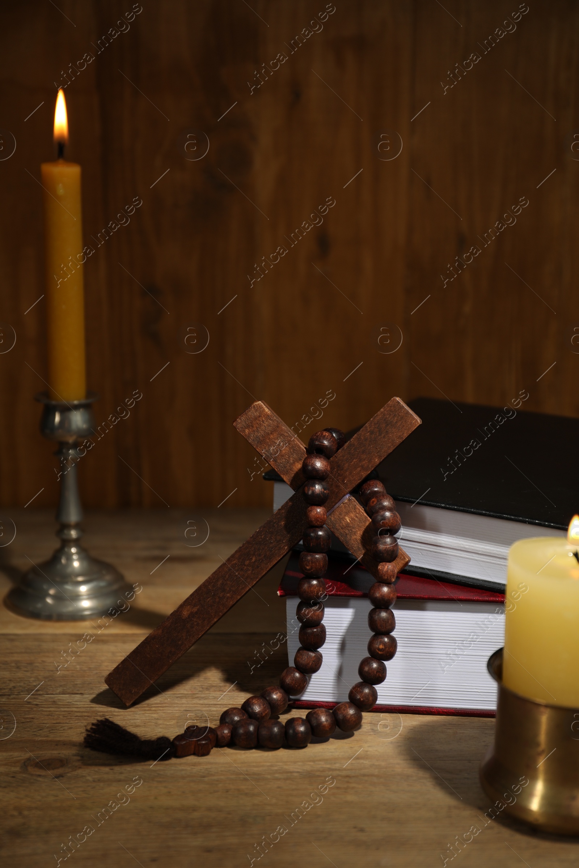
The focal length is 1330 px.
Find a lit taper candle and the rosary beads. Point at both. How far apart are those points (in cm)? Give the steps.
Lit taper candle: at (64, 268), depth ~ 68.4 cm
Rosary beads: at (311, 636), depth ~ 59.1 cm
Offset across the image ~ 21.6 cm
Depth offset = 68.4 - 59.1 = 9.3 cm
Straight-line distance = sqrt(offset across the image**2 + depth offset**2) = sqrt(21.6**2 + 9.3**2) = 23.5 cm
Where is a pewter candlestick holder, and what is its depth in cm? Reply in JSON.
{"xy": [70, 561], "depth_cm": 71.7}
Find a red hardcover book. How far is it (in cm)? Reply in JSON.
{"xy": [422, 638], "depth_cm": 59.9}
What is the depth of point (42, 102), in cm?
82.5
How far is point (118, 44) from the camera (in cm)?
82.0
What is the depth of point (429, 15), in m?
0.825
